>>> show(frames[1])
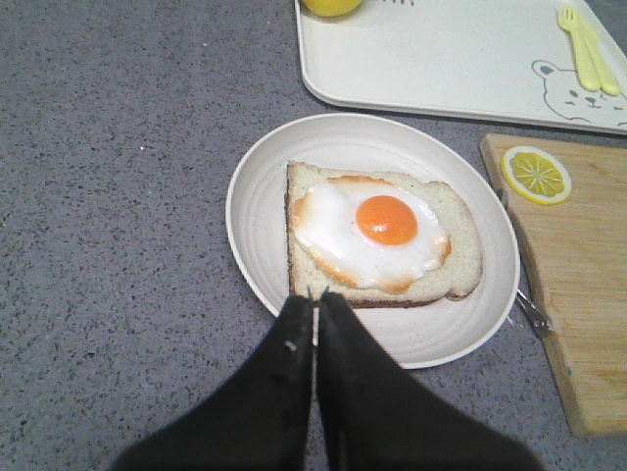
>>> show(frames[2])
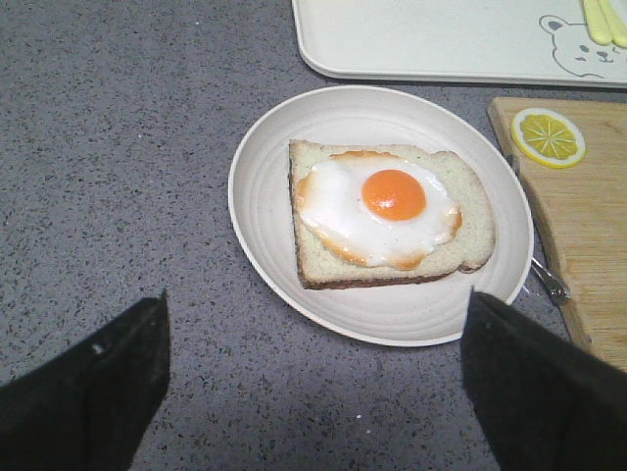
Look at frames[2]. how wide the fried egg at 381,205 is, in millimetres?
From the image, the width of the fried egg at 381,205 is estimated at 90 mm.
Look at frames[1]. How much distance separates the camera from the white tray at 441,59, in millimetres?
Measured from the camera, the white tray at 441,59 is 492 mm away.
